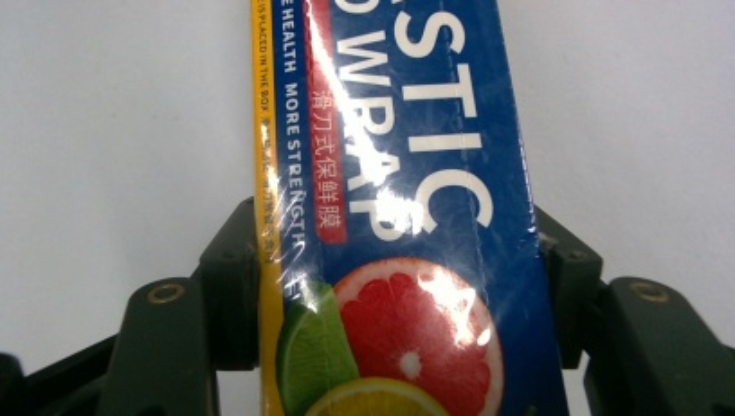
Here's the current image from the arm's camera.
Prompt: Work out how far the box at [404, 209] is from the camera's viewpoint. Tell me briefly.
Response: It's about 7.8cm away.

Prompt: For the surface at [474, 76] and the surface at [696, 186], whose distance to the camera is larger? Tell me briefly.
Response: I think the surface at [696, 186].

Prompt: I want to know how far the box at [404, 209] is from the surface at [474, 76]. Tell me briefly.
Response: About 3.4cm, straight-line.

Prompt: what depth is the surface at [462, 280] at
Tell me briefly.
Response: 7.5cm from the camera.

Prompt: From this vantage point, how far off is the surface at [348, 184]? Tell me briefly.
Response: Estimated at 7.9cm.

Prompt: the camera and the surface at [678, 276] less than 6.8cm apart?
Response: No.

Prompt: Give the depth of the surface at [390, 45] relative to the camera. Tell me briefly.
Response: It's roughly 8.6cm from the lens.

